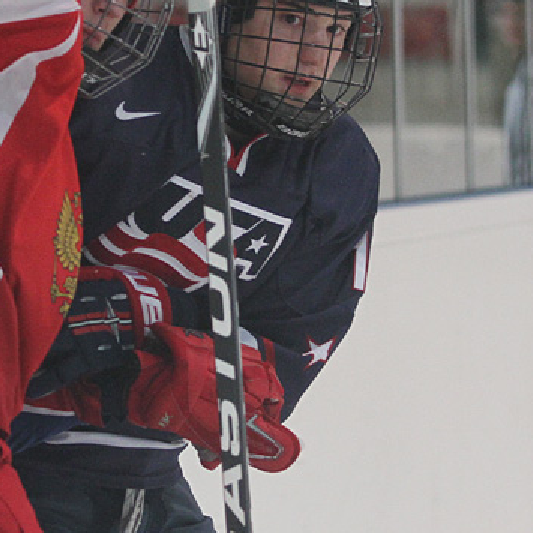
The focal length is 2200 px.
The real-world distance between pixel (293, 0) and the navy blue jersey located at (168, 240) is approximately 37 cm.
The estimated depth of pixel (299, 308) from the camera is 303 cm.
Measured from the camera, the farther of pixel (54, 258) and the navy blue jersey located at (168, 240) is the navy blue jersey located at (168, 240).
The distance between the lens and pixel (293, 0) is 298 cm.
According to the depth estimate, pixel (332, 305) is 305 cm from the camera.
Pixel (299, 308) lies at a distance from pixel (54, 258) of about 62 cm.
